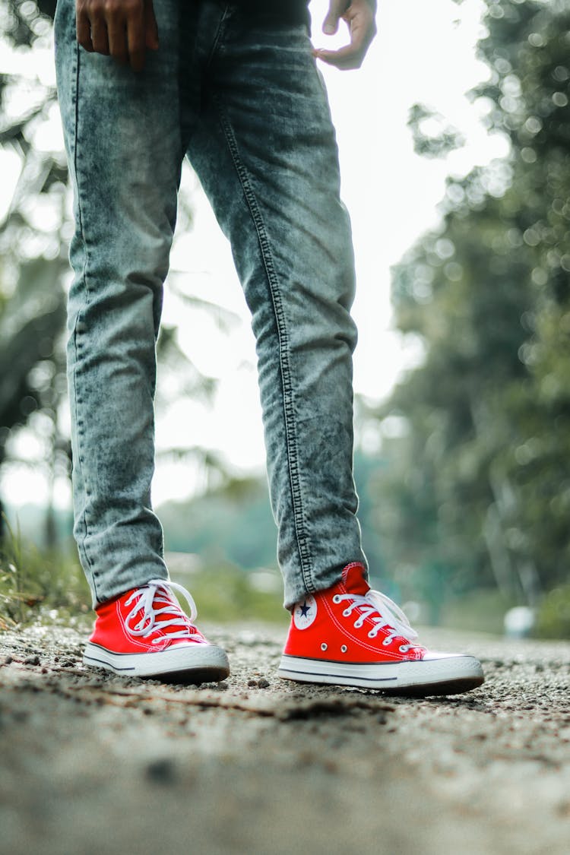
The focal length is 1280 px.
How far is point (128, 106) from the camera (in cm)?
177.7
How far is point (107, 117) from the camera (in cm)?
177.7
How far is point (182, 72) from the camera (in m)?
1.844
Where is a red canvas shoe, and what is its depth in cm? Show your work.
Position in the image: (366, 644)
Edge pixels: (291, 619), (481, 682)
Size in the image = sqrt((481 - 291)**2 + (682 - 619)**2) = 200 px
Real size ~ 26.9 cm
Depth = focal length * real size / size in the image = 1280 * 26.9 / 200 = 172.2 cm
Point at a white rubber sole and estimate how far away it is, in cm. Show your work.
Position in the image: (391, 674)
Edge pixels: (277, 672), (483, 677)
Size in the image = sqrt((483 - 277)**2 + (677 - 672)**2) = 206 px
Real size ~ 27.1 cm
Depth = focal length * real size / size in the image = 1280 * 27.1 / 206 = 168.4 cm
